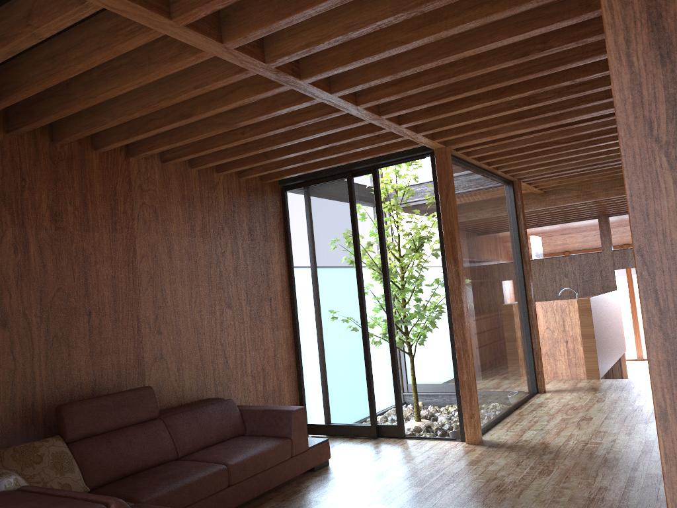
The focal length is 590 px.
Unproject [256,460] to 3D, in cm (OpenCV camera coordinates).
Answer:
(-56, 124, 358)

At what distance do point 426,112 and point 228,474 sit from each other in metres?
2.53

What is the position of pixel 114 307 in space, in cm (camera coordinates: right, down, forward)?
(-151, 32, 378)

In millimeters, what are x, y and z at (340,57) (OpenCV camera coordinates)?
(-38, -960, 2823)

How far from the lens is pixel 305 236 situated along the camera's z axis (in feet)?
17.5

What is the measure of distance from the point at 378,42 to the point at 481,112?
4.59 feet

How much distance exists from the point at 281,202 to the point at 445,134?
1790mm

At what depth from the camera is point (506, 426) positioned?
4911 millimetres

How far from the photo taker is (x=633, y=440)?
413cm

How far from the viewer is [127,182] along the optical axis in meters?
3.99

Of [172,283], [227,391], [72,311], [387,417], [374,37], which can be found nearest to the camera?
[374,37]

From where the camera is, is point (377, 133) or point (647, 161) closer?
point (647, 161)

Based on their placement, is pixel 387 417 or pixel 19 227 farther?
pixel 387 417

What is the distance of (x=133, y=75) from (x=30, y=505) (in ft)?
6.12

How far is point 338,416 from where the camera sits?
512 cm

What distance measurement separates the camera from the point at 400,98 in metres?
3.59

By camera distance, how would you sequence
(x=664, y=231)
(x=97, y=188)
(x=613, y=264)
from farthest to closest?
1. (x=613, y=264)
2. (x=97, y=188)
3. (x=664, y=231)

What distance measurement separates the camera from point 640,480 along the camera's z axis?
10.9 ft

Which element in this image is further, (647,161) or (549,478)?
(549,478)

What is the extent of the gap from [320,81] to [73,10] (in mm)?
1320

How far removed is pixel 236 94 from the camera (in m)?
3.17

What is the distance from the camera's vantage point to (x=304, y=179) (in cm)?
529

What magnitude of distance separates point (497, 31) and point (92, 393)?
3058 millimetres
